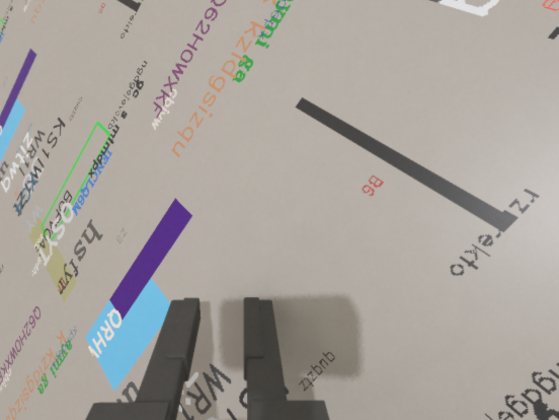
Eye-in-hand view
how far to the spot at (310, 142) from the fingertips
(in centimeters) 9 cm
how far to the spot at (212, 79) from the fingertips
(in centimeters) 14 cm
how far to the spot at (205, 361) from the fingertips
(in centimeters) 4 cm
